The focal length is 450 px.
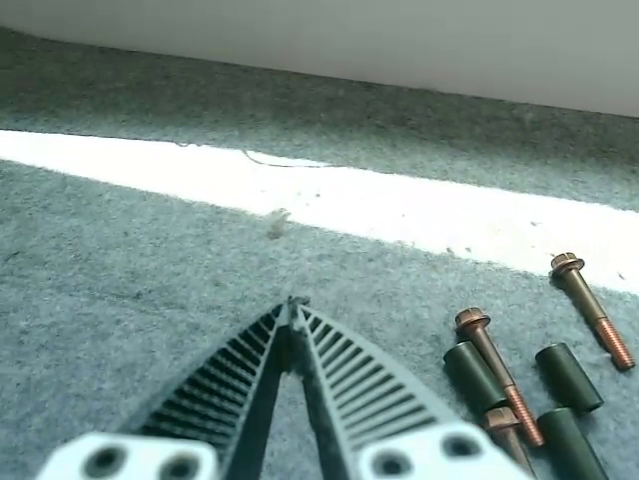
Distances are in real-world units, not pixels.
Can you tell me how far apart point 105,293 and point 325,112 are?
0.245 metres

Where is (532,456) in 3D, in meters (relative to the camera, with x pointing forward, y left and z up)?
(0.216, -0.102, -0.104)

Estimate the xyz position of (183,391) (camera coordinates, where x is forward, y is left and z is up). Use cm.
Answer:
(9.1, 2.7, -3.0)

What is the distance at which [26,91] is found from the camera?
0.405 metres

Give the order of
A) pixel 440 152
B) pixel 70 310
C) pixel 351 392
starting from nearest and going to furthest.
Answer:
pixel 351 392, pixel 70 310, pixel 440 152

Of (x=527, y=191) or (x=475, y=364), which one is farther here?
(x=527, y=191)

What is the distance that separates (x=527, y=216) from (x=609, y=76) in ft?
0.630

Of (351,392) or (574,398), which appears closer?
(351,392)

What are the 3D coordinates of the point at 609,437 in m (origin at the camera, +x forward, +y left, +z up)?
(0.225, -0.145, -0.099)

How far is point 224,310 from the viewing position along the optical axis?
0.860 feet

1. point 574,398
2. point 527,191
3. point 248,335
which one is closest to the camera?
point 248,335

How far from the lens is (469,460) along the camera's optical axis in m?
0.071

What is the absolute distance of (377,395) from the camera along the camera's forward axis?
0.296ft

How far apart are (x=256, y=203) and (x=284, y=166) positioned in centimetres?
4.7

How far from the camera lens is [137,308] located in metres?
0.260

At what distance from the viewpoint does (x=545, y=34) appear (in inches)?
15.66

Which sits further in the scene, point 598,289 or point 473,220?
point 473,220

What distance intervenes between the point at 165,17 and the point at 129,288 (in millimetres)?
304

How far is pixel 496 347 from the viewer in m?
0.256

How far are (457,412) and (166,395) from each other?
0.182 metres

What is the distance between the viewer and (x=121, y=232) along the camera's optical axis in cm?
29.9

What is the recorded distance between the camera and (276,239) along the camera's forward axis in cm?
30.1

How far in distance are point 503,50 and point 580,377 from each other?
306 millimetres
